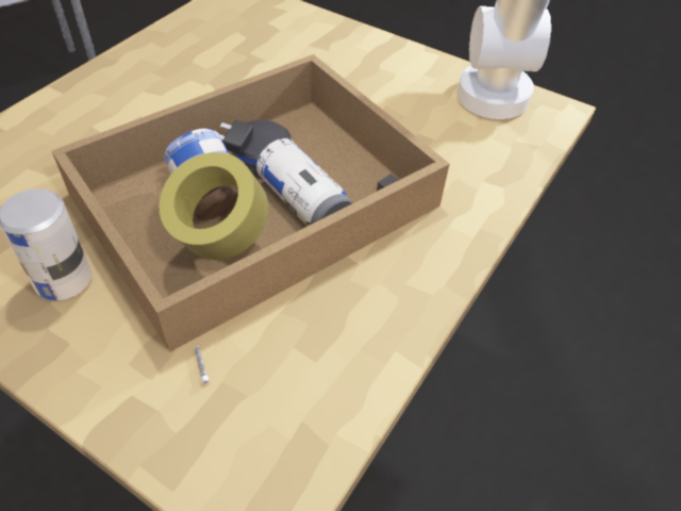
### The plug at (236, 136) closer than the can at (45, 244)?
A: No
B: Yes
A

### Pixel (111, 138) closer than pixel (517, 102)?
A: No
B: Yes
B

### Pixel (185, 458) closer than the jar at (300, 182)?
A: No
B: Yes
B

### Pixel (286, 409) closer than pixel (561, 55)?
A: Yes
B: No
A

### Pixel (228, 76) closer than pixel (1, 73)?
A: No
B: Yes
B

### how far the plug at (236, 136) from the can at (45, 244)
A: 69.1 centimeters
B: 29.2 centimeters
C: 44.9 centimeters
B

